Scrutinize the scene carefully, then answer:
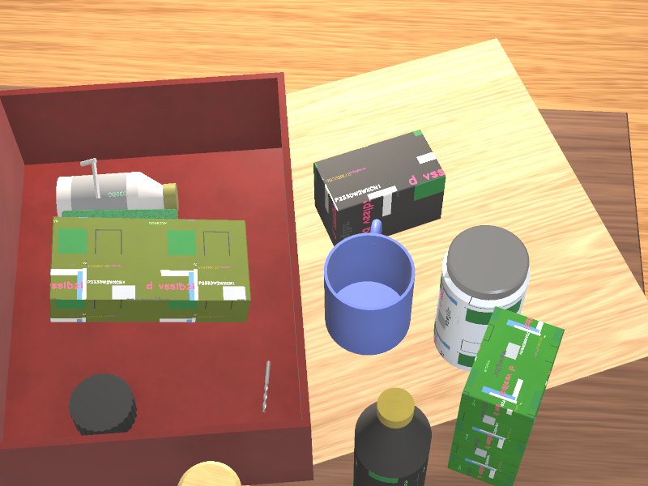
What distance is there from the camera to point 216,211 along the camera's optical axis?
1.263 meters

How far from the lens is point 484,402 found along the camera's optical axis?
3.170 ft

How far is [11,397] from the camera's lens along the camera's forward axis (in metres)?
1.145

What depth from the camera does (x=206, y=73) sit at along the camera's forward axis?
2298 millimetres

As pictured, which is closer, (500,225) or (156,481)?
(156,481)

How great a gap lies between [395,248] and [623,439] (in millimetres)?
283

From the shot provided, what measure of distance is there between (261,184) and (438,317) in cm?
27.5

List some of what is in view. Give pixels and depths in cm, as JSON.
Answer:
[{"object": "hex key", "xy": [95, 175], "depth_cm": 120.6}, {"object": "box", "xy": [503, 397], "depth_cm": 96.7}]

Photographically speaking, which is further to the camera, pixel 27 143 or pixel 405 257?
pixel 27 143

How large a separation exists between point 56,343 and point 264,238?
240 mm

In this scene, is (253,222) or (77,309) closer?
(77,309)

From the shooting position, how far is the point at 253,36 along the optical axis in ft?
7.713

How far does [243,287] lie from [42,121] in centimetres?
32.5

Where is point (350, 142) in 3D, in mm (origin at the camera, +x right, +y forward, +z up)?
(30, 1317, 113)

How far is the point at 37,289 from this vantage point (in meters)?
1.212

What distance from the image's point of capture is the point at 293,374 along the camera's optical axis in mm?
1155

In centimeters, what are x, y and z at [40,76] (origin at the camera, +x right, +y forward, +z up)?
(-55.6, 229.8, 32.6)

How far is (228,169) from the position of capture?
50.96 inches
